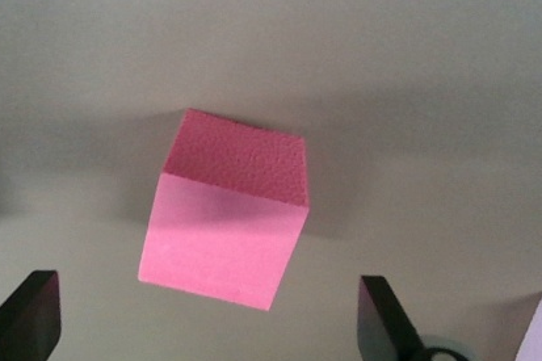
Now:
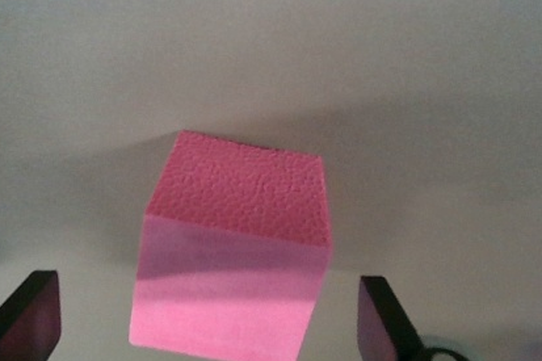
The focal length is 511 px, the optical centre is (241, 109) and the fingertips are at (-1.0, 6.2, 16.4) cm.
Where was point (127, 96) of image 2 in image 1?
[144, 76]
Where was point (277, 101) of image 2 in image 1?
[270, 89]
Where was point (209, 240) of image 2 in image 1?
[211, 197]
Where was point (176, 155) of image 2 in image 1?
[184, 128]
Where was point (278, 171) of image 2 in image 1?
[268, 146]
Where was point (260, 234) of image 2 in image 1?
[252, 194]
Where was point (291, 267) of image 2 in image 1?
[275, 223]
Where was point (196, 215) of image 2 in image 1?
[201, 176]
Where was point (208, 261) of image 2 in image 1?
[208, 215]
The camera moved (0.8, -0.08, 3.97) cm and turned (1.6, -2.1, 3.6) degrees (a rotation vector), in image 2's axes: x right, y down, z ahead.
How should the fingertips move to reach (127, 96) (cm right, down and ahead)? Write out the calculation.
Same point in image 1: (144, 76)
Lens distortion: small
Corrected for the turn = (144, 76) rotated by (-1.6, 2.1, -3.6) degrees = (162, 96)
Parallax in x = 162 - 127 = 35 px
Pixels from centre = 162 - 241 = -79 px
Depth = (focal length * move right - pixels from centre * move ahead) / parallax = (511 * 0.8 - (-79) * 3.97) / 35 = (408.8 - (-313.63)) / 35 = 722.43 / 35 = 20.6 cm
Right of the camera = (x - centre x) * depth / focal length = (127 - 241) * 20.6 / 511 = -4.6 cm
Down from the camera = (y - centre y) * depth / focal length = (96 - 109) * 20.6 / 511 = -0.5 cm
From the fingertips = (right, down, depth) - fingertips = (-4.6, -0.5, 20.6) - (-1.0, 6.2, 16.4) = (-3.6, -6.7, 4.2) cm
Between the fingers? no
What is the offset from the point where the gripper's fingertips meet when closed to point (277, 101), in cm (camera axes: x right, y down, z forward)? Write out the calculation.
Same point in image 1: (270, 89)
Lens distortion: small
Corrected for the turn = (270, 89) rotated by (-1.6, 2.1, -3.6) degrees = (288, 101)
Parallax in x = 288 - 277 = 11 px
Pixels from centre = 288 - 241 = 47 px
Depth = (focal length * move right - pixels from centre * move ahead) / parallax = (511 * 0.8 - 47 * 3.97) / 11 = (408.8 - 186.59) / 11 = 222.21 / 11 = 20.2 cm
Right of the camera = (x - centre x) * depth / focal length = (277 - 241) * 20.2 / 511 = 1.4 cm
Down from the camera = (y - centre y) * depth / focal length = (101 - 109) * 20.2 / 511 = -0.3 cm
From the fingertips = (right, down, depth) - fingertips = (1.4, -0.3, 20.2) - (-1.0, 6.2, 16.4) = (2.4, -6.5, 3.8) cm
Between the fingers? no
